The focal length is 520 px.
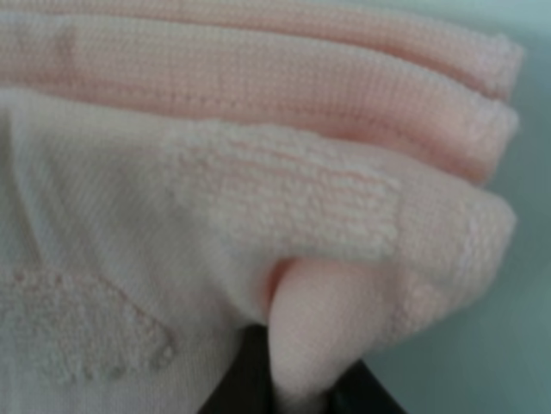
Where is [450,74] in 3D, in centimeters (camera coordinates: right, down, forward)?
(3.1, -2.4, 9.1)

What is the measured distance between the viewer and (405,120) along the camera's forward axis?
3.65 inches

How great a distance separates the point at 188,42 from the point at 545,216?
0.238 ft

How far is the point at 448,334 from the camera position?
11.1 centimetres

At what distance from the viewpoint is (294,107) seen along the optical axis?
0.094 meters

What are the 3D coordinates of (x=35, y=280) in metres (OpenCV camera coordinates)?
(-0.049, 0.014, 0.107)

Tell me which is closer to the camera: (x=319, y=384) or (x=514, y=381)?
(x=319, y=384)

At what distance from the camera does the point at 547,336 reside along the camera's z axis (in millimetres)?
106

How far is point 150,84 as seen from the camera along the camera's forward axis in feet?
0.311

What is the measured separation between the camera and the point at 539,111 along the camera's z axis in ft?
0.296

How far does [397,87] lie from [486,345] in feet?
0.192

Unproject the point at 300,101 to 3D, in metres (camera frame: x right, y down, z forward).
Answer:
(0.005, -0.020, 0.093)

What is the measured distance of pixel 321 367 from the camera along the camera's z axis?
76 millimetres

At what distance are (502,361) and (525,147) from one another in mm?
46

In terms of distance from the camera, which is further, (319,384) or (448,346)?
(448,346)

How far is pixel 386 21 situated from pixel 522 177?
0.038m

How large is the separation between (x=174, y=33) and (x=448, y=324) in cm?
8.0

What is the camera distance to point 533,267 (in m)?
0.103

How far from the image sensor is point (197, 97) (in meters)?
0.095
